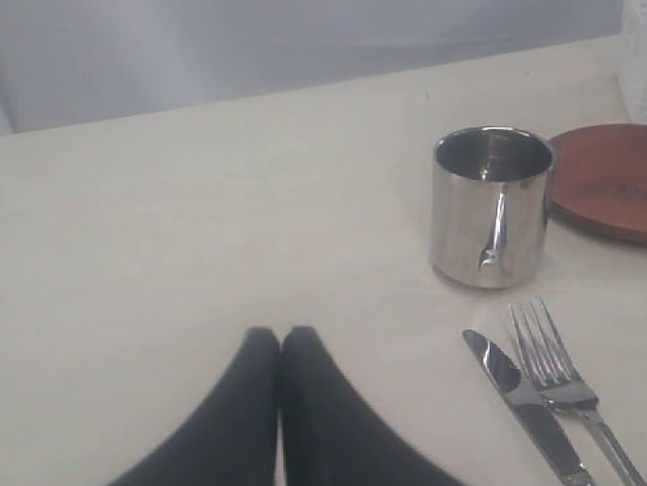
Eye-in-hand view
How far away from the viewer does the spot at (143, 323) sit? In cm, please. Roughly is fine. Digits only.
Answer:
41
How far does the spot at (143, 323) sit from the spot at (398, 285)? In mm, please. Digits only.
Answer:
164
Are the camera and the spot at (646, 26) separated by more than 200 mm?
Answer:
yes
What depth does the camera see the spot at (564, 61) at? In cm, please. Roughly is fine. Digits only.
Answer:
70
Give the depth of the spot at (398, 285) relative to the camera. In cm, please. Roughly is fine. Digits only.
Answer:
42
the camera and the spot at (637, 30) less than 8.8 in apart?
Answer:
no
